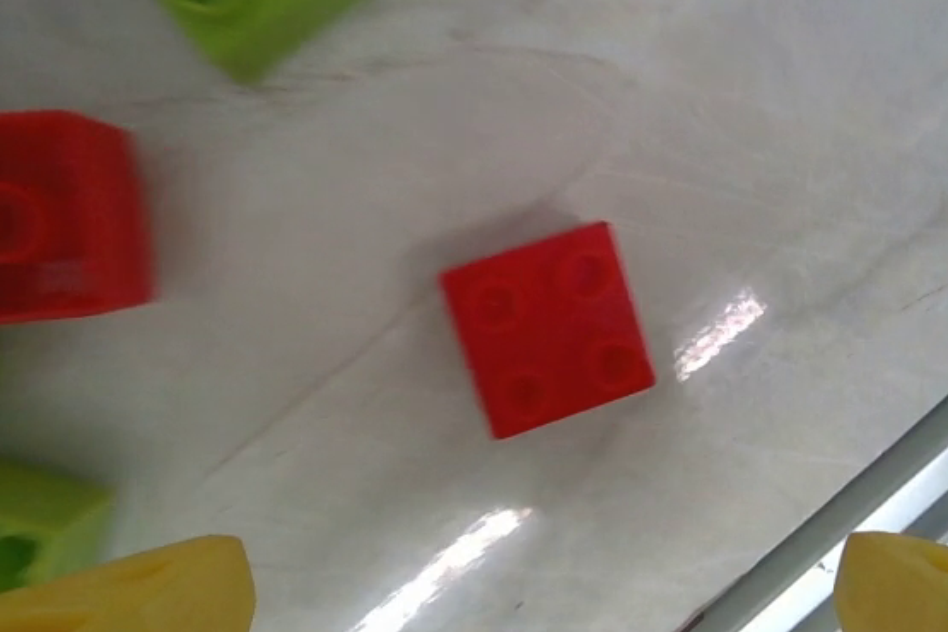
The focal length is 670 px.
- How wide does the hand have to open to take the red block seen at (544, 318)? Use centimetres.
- 3.1 cm
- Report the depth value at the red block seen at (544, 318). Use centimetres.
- 11.9 cm
